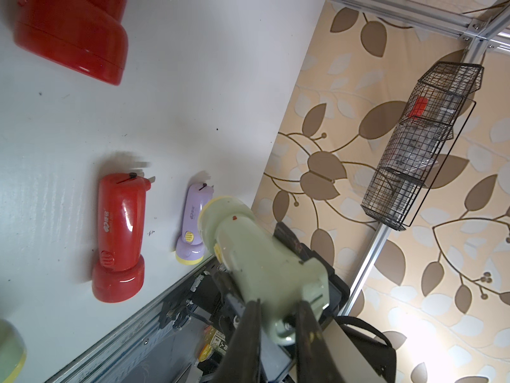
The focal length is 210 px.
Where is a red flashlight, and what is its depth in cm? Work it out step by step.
Location: (119, 266)
Edge pixels: (116, 302), (125, 173)
Size in pixels = √((125 − 116)² + (302 − 173)²) = 129 px
Real size ≈ 12.3 cm
Distance from the camera = focal length × real size / size in pixels = 210 × 12.3 / 129 = 20.0 cm
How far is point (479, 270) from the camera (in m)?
0.625
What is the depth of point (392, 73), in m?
0.626
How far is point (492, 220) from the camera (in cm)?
60.4
